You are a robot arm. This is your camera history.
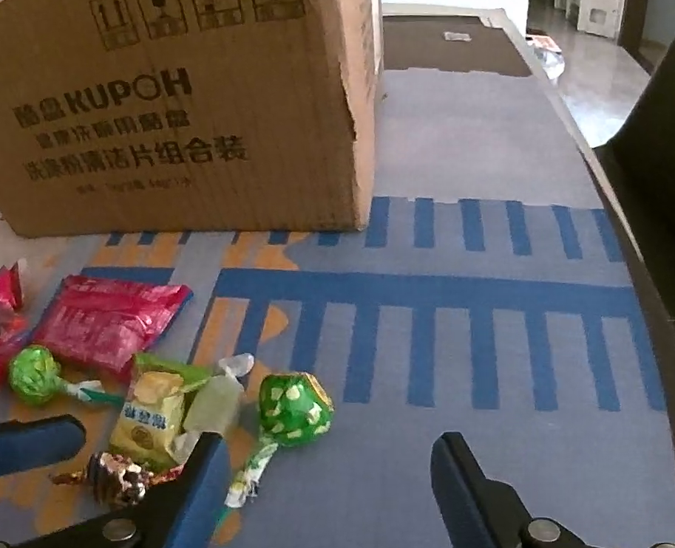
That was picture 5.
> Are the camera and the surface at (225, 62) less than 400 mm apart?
yes
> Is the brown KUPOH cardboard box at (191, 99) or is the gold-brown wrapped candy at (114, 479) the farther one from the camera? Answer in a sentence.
The brown KUPOH cardboard box is deeper.
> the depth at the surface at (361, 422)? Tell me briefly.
151 mm or so.
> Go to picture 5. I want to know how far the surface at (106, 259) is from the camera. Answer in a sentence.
The camera is 226 mm from the surface at (106, 259).
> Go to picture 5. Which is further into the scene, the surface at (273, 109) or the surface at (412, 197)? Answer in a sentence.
The surface at (412, 197) sits farther back.
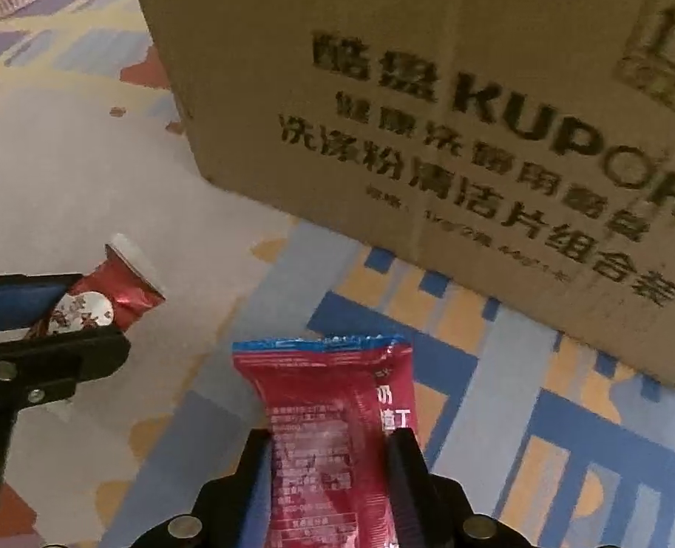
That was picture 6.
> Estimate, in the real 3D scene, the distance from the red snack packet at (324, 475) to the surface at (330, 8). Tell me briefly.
Looks like 114 mm.
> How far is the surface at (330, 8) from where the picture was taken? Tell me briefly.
94 mm.
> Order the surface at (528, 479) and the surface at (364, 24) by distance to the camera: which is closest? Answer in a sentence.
It looks like the surface at (364, 24) is nearer.
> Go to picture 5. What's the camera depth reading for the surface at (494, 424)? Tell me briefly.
Somewhere near 145 mm.
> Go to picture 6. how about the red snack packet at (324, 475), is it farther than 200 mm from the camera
no
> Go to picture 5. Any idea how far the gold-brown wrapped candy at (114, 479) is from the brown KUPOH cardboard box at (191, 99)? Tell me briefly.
Approximately 143 mm.
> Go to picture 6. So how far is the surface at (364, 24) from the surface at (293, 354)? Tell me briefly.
approx 87 mm
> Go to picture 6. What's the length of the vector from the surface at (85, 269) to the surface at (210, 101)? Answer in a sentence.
I get 95 mm.
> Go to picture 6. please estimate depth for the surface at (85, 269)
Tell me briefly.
Somewhere near 181 mm.
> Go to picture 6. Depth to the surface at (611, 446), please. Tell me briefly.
Roughly 136 mm from the viewpoint.
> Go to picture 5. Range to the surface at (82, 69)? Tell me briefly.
Somewhere near 155 mm.
